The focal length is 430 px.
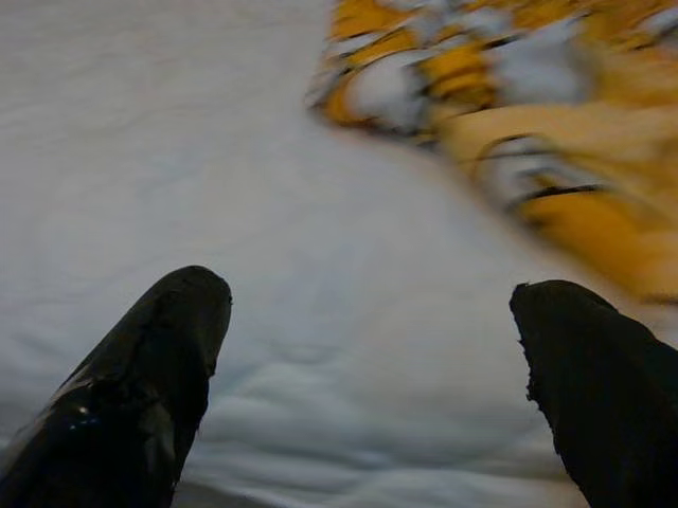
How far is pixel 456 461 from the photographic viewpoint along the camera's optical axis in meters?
0.249

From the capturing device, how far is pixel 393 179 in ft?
1.199

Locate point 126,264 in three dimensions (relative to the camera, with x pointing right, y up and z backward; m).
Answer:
(-0.165, -0.011, -0.334)

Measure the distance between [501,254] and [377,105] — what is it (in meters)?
0.184

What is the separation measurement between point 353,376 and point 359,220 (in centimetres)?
12.4

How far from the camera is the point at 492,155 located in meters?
0.314

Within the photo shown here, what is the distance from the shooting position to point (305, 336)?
281 mm

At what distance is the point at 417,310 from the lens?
0.900ft

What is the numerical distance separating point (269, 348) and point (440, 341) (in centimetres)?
10.9

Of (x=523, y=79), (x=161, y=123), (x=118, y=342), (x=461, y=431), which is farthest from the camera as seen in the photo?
(x=161, y=123)

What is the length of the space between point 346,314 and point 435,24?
44.1 centimetres

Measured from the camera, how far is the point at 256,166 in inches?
15.88

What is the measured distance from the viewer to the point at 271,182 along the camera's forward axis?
1.262 feet

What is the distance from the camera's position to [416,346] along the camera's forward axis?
26.3cm

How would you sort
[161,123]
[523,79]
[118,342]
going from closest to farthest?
[118,342] → [523,79] → [161,123]

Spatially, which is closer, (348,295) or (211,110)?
(348,295)

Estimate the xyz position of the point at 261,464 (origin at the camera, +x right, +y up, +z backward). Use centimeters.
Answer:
(-5.0, -13.9, -27.8)

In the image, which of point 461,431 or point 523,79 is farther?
point 523,79

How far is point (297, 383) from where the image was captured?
27.1 cm

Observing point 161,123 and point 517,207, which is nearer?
point 517,207

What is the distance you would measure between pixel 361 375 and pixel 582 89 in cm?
27.2

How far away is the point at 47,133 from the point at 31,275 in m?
0.225

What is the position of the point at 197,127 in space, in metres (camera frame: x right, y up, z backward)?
(-0.153, 0.132, -0.463)
